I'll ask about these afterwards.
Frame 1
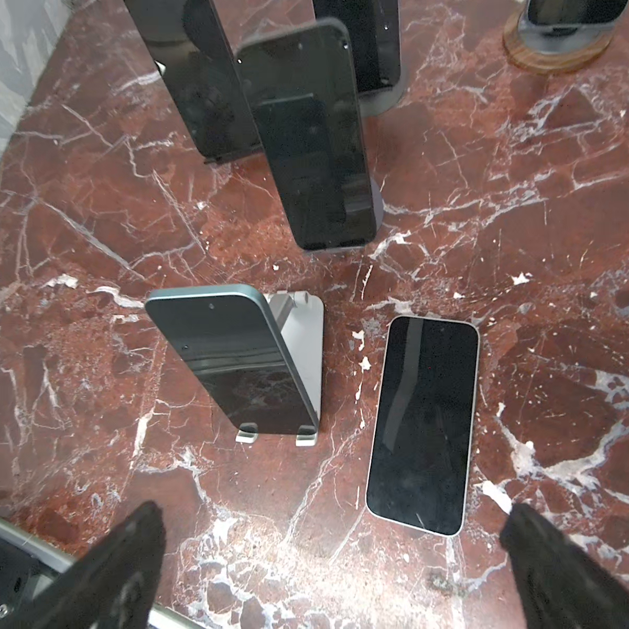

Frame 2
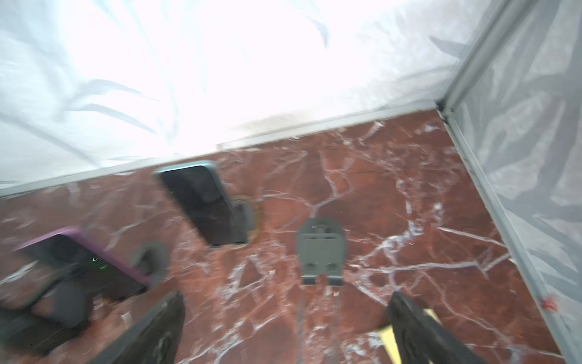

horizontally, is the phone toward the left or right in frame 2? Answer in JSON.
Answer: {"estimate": "left"}
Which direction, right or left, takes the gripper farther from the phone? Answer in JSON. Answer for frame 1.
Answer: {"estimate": "left"}
